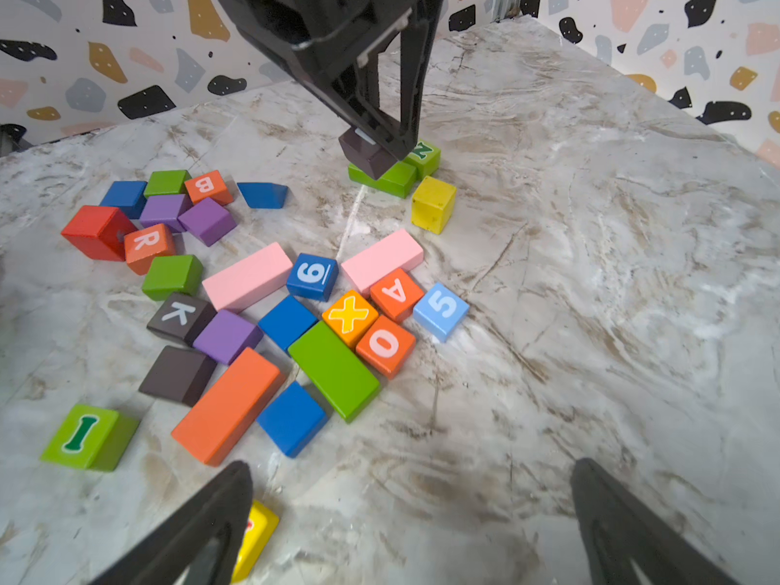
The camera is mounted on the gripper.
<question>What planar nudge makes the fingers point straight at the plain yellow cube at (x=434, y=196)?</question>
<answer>right: 0.016 m, then up: 0.032 m</answer>
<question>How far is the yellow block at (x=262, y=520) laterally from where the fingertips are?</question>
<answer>left: 0.076 m</answer>
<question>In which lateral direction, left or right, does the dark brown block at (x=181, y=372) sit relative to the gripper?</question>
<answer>left</answer>
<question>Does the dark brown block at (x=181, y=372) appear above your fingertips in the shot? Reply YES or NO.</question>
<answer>YES</answer>
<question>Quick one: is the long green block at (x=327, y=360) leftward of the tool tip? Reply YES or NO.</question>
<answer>YES</answer>
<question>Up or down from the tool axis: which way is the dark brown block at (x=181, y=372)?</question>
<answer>down</answer>
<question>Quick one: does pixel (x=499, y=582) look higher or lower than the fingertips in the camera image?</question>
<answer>lower</answer>
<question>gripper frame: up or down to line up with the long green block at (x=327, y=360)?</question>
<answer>down</answer>
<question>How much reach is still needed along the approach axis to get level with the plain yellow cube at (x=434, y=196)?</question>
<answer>roughly 0.212 m</answer>
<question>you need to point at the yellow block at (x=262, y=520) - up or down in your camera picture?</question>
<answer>down</answer>
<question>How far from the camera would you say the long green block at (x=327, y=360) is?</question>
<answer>roughly 0.211 m</answer>
